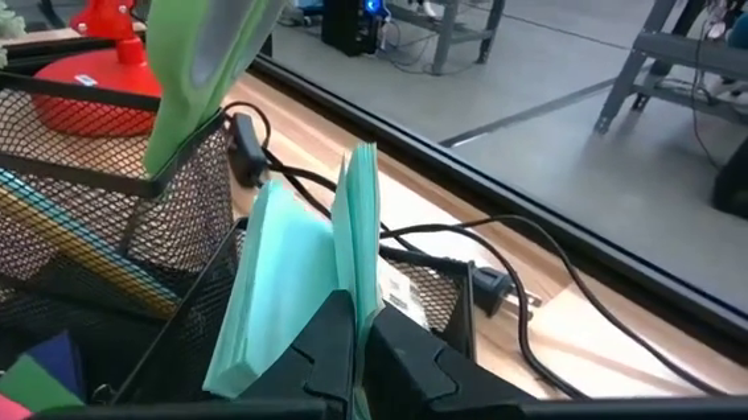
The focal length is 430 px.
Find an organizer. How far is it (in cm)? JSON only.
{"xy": [156, 219], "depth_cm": 15.6}
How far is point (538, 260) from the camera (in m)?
0.258
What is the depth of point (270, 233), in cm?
12.2
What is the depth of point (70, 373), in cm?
16.3
